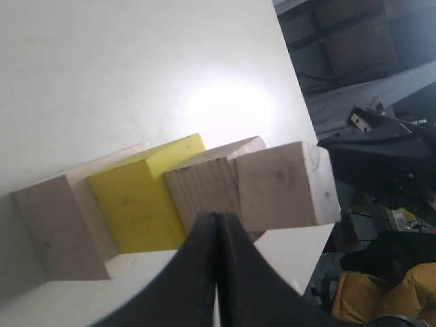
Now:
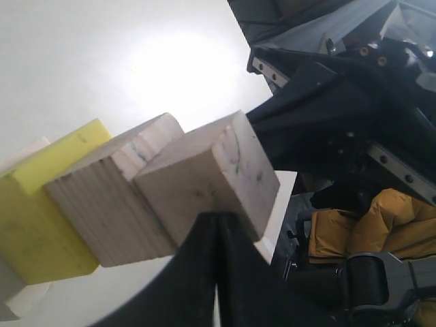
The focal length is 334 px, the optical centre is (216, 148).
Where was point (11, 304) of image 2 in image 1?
[107, 266]
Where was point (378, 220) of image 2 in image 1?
[411, 294]
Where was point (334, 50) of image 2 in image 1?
[383, 113]
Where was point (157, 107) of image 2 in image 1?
[218, 137]
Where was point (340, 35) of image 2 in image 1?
[390, 101]
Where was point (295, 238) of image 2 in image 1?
[318, 297]
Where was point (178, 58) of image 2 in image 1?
[241, 97]
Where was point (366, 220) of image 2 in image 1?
[398, 292]
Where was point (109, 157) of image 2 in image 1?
[224, 157]
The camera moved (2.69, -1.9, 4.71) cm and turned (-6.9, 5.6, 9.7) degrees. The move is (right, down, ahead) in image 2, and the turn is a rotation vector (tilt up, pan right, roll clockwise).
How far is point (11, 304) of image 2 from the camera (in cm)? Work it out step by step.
Match in image 1: (107, 266)
Lens distortion: small
With the camera's turn undone = (107, 266) rotated by (6.9, -5.6, -9.7) degrees = (93, 245)
Disparity in x = 93 − 11 = 82 px
Pixels from centre = 93 − 216 = -123 px
Depth = (focal length × move right − pixels from centre × move ahead) ÷ disparity = (334 × 2.69 − (-123) × 4.71) ÷ 82 = (898.46 − (-579.33)) ÷ 82 = 1477.79 ÷ 82 = 18.0 cm
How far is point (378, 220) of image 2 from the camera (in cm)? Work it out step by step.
Match in image 1: (411, 294)
Lens distortion: small
With the camera's turn undone = (411, 294) rotated by (6.9, -5.6, -9.7) degrees = (380, 214)
Disparity in y = 214 − 220 = -6 px, too small to triangulate
Estimated depth ≈ 143.2 cm
